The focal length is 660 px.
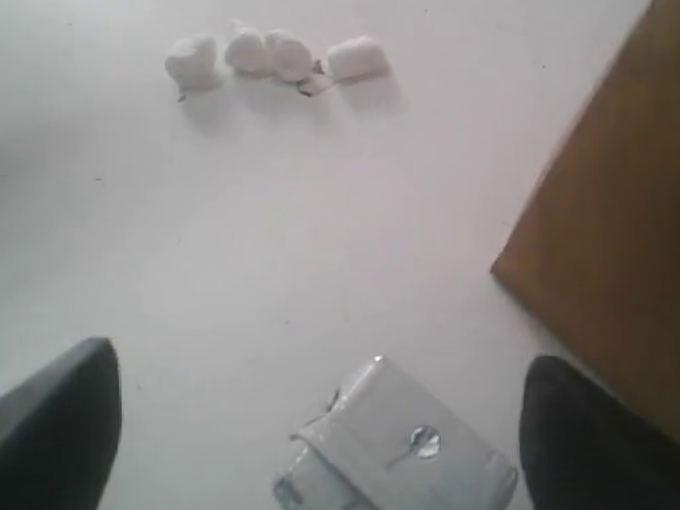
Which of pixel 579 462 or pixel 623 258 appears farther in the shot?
pixel 623 258

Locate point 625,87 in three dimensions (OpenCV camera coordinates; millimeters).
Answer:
(82, -48, 189)

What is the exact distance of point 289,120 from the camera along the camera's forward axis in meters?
0.338

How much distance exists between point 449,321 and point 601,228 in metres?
0.089

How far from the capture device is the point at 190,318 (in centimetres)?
28.4

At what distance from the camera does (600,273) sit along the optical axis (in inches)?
9.05

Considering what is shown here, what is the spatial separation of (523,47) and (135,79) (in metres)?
0.216

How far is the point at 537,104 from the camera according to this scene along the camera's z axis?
1.157ft

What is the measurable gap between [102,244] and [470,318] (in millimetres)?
168

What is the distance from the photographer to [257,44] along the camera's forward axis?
0.342m

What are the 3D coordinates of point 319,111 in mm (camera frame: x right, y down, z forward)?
(-11, -76, 343)

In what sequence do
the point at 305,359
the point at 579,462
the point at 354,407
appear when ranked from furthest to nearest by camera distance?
the point at 305,359
the point at 354,407
the point at 579,462

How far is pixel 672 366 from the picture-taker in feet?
0.737

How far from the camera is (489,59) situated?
367mm

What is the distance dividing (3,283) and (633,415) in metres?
0.267

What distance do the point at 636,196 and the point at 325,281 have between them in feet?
0.455

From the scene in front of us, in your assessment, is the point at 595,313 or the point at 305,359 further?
the point at 305,359

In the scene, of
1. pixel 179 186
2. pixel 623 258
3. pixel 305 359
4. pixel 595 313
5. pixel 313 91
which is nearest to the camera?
pixel 623 258

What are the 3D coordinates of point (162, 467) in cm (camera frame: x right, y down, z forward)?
(-6.7, 8.1, 25.4)

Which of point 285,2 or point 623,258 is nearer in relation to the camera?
point 623,258

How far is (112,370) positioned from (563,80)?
12.47 inches

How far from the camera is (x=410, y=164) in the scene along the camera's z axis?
329 millimetres

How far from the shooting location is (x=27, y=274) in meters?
0.290
